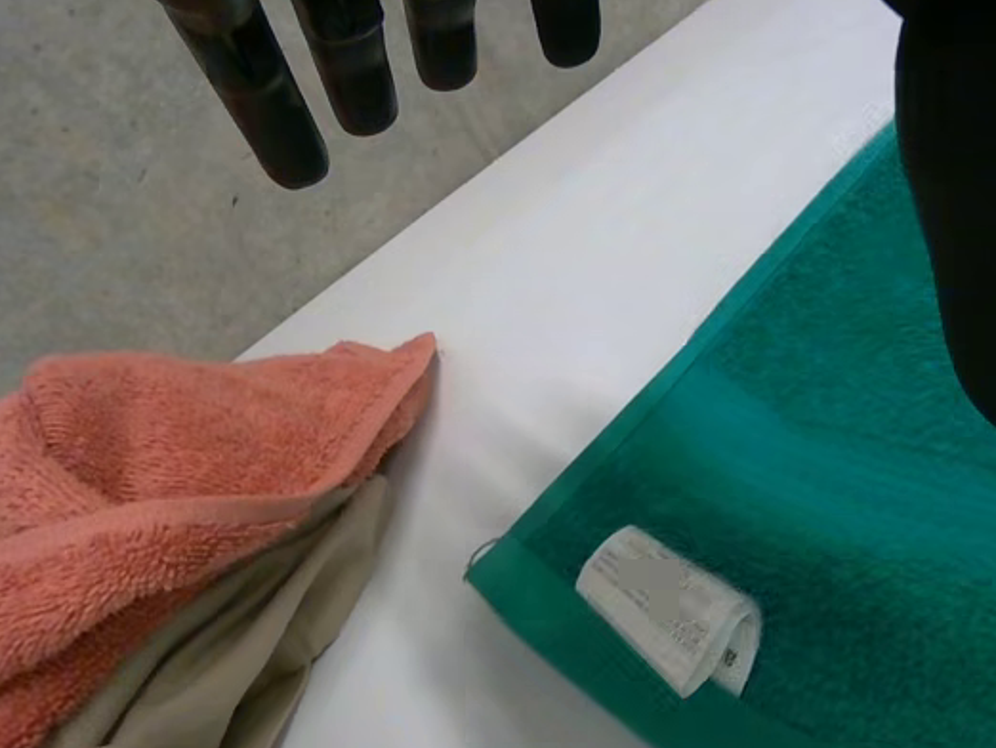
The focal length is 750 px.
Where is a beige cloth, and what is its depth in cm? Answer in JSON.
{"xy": [205, 708], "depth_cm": 21.8}
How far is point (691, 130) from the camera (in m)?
0.486
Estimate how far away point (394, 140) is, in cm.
65.2
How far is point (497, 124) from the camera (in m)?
0.696
